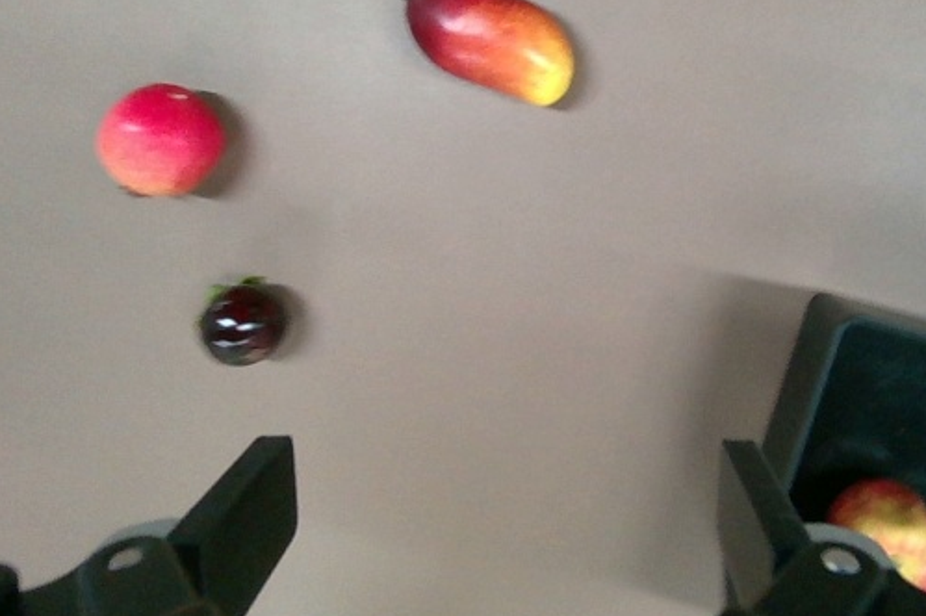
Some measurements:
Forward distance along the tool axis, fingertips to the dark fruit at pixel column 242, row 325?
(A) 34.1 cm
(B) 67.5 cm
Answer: A
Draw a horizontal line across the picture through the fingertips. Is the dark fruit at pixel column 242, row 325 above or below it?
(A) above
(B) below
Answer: A
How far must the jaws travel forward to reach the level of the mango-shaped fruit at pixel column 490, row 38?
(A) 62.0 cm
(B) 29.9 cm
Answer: B
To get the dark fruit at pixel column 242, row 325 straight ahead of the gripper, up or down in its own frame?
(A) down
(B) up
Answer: A
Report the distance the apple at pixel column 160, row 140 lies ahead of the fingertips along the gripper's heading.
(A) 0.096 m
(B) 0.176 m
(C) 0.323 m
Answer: C
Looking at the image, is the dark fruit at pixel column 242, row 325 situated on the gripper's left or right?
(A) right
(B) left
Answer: B
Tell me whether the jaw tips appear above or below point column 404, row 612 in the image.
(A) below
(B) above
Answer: B
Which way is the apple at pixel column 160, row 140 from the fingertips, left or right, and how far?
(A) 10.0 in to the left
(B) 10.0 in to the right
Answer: A
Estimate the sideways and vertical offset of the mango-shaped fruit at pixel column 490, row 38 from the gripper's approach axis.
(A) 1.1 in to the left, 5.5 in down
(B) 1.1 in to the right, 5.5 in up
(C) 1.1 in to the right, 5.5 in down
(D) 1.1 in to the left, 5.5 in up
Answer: D
